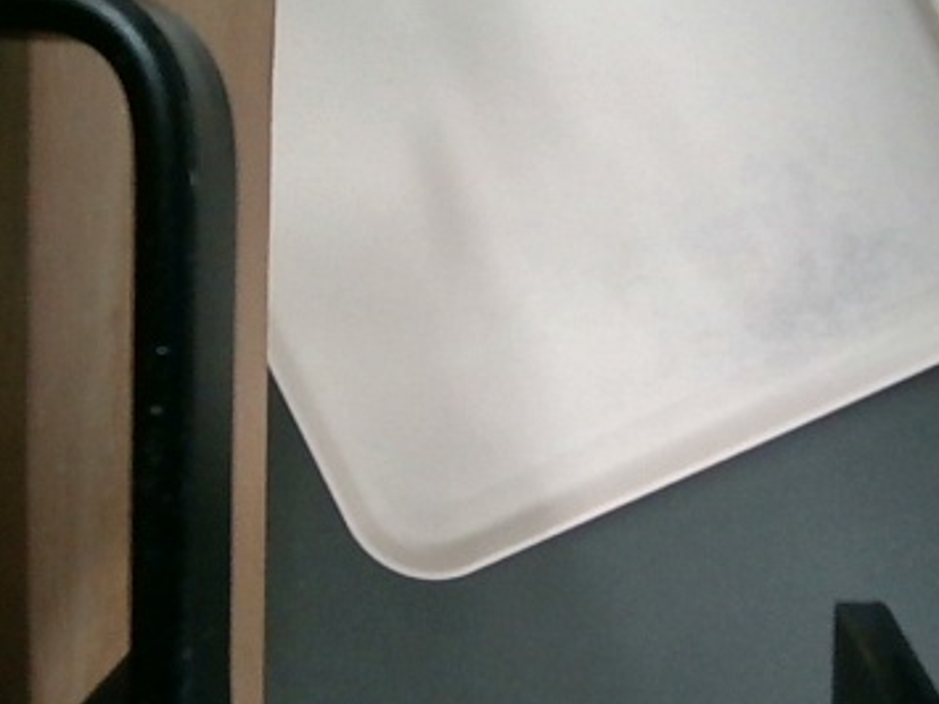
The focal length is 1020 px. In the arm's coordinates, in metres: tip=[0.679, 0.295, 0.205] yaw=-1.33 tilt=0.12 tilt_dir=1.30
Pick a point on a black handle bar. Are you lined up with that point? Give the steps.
Black handle bar: at (186, 432)
Spot straight below the gripper: (624, 375)
Offset right in the image ≈ -0.027 m
Offset up in the image ≈ 0.040 m, after correcting for the viewing angle (in raw pixels, the point is below the landing spot)
Image right, in the arm's axes = (cos(yaw), sin(yaw)) = (cos(-1.33), sin(-1.33)) = (0.238, -0.971)
Image up, in the arm's axes = (-sin(yaw), cos(yaw)) = (0.971, 0.238)
Move = offset right × image right + offset up × image up = -0.027 × (0.238, -0.971) + 0.040 × (0.971, 0.238) = (0.032, 0.036) m
Target = tip + move = (0.679, 0.295) + (0.032, 0.036) = (0.711, 0.331) m
Distance to move = √(0.032² + 0.036²) = 0.048 m
Lined up (within 0.02 m)? 0.048 ≥ 0.02, so no
